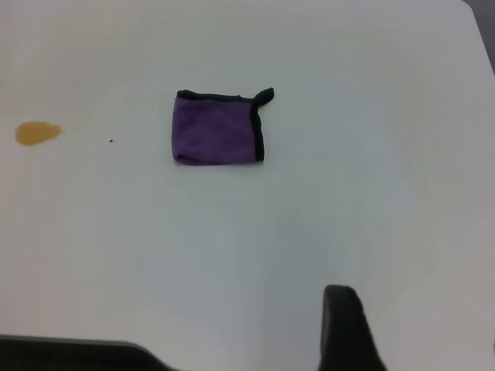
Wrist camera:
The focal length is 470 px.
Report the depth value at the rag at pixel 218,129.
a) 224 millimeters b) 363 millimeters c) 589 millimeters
c) 589 millimeters

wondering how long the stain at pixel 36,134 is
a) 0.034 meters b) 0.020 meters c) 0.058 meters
c) 0.058 meters

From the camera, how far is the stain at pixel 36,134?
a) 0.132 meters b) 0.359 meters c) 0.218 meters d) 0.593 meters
d) 0.593 meters

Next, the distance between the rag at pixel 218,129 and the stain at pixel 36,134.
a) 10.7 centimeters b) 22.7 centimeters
b) 22.7 centimeters

